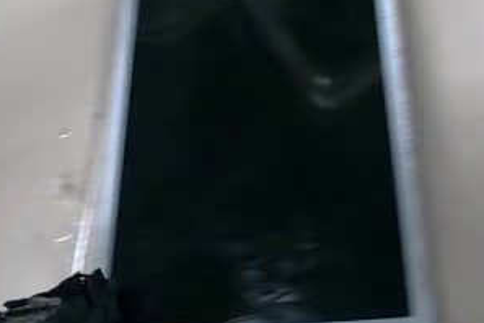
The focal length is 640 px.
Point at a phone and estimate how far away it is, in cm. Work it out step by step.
Location: (259, 150)
Endpoints: (98, 155), (417, 139)
Apparent span = √((417 - 98)² + (155 - 139)²) = 319 px
Physical span ≈ 6.3 cm
Depth = focal length × physical span / apparent span = 640 × 6.3 / 319 = 12.6 cm
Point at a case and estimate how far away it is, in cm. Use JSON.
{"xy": [90, 198], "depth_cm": 12.7}
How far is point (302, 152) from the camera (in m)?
0.119
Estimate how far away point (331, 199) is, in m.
0.115
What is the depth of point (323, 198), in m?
0.115
